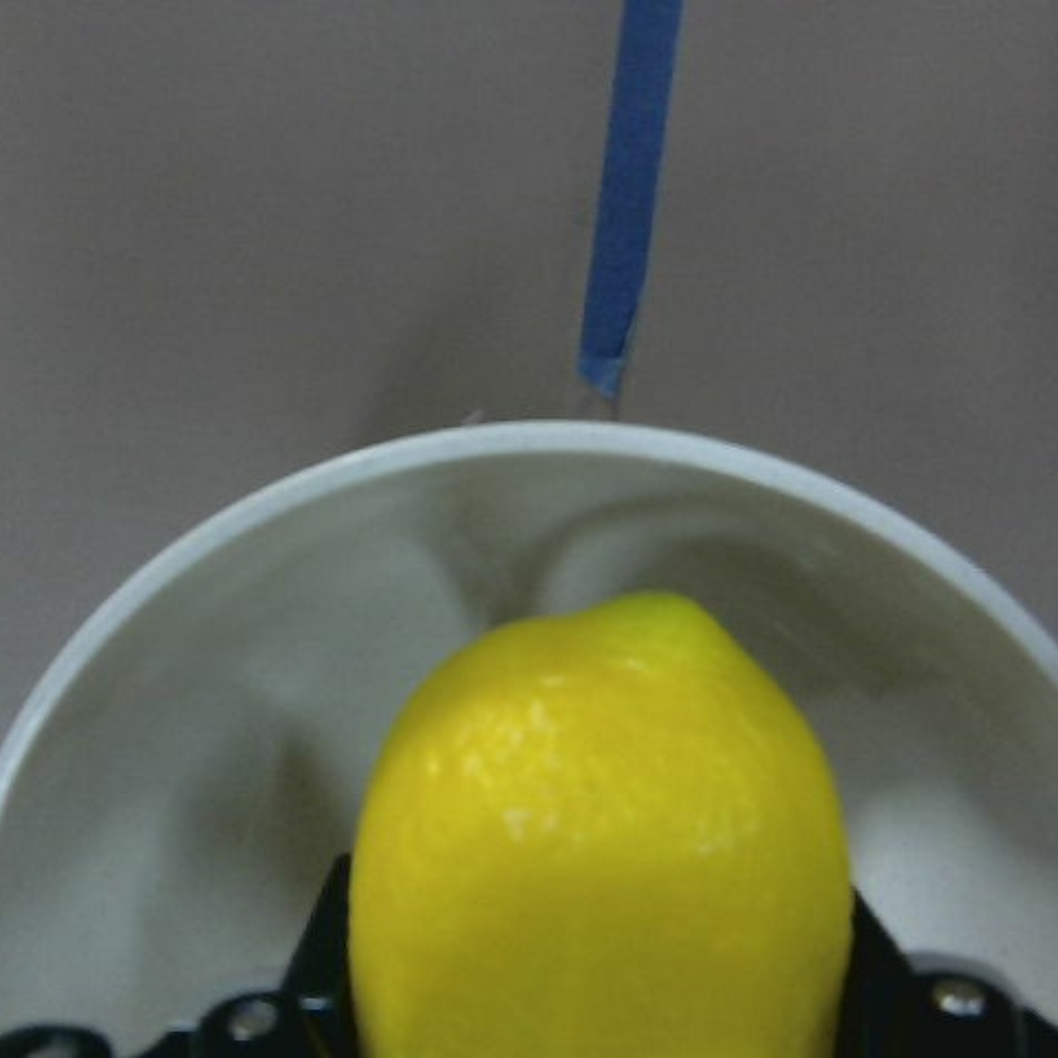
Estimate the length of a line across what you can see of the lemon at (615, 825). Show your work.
Physical size ≈ 5.8 cm
Endpoints: (360, 825), (840, 825)
Size in the image = 840 - 360 = 480 px
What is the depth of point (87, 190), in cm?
18.4
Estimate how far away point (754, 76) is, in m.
0.174
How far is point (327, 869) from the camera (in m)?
0.187
